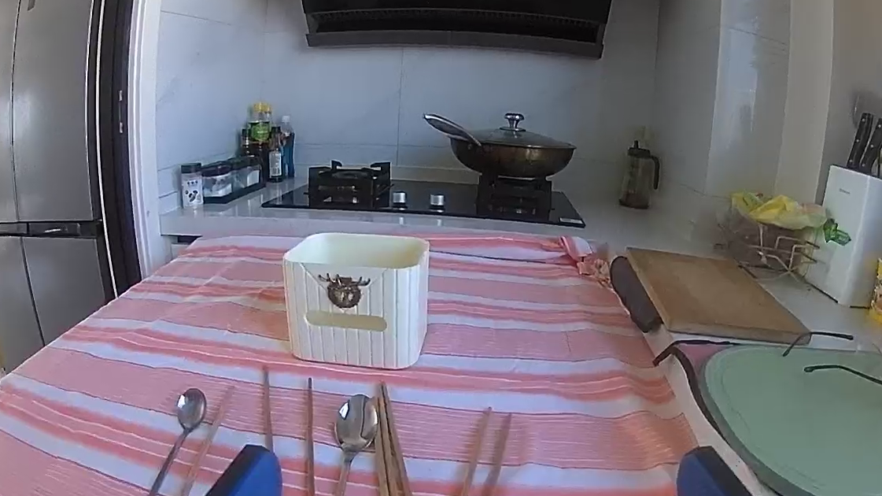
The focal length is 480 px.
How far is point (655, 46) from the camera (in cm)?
128.3
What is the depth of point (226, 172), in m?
1.096
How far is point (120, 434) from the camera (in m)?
0.379
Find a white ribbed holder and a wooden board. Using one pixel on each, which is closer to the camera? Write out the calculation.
White ribbed holder: at (356, 294), depth ≈ 51.9 cm
Wooden board: at (697, 294), depth ≈ 63.0 cm
Depths: 51.9 < 63.0
Closer to the camera: white ribbed holder
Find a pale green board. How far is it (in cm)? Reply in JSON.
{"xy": [850, 447], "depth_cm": 31.7}
